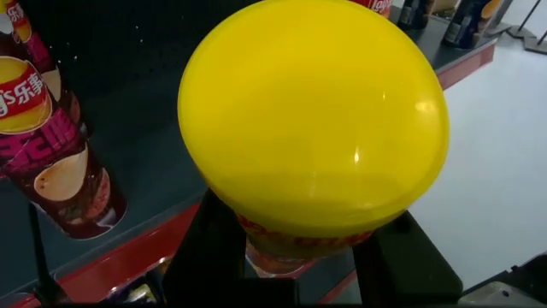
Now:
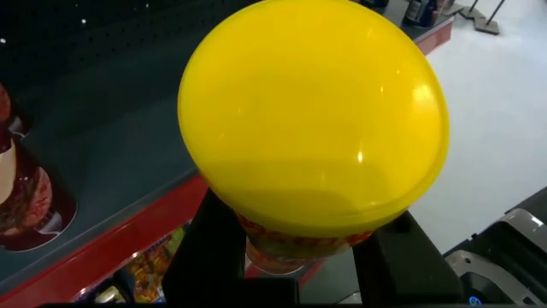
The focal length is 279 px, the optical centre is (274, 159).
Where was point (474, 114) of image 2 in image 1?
[520, 138]
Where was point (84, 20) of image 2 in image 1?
[141, 40]
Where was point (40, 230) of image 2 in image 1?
[98, 222]
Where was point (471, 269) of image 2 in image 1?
[509, 303]
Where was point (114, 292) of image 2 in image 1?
[146, 289]
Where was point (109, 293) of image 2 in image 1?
[142, 291]
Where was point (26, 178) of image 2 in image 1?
[92, 176]
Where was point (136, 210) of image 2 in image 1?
[177, 211]
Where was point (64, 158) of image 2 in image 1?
[118, 161]
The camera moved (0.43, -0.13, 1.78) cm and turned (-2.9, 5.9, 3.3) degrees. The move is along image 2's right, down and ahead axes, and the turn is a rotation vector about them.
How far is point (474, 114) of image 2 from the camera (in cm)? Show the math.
Match in image 1: (520, 138)
Lens distortion: small
With the camera's turn undone = (520, 138) rotated by (2.9, -5.9, -3.3) degrees = (472, 114)
Parallax in x = 472 − 474 = -2 px, too small to triangulate
Estimated depth ≈ 197.6 cm
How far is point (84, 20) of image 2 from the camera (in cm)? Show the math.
Match in image 1: (141, 40)
Lens distortion: small
With the camera's turn undone = (141, 40) rotated by (2.9, -5.9, -3.3) degrees = (92, 25)
Parallax in x = 92 − 84 = 8 px, too small to triangulate
Estimated depth ≈ 39.7 cm
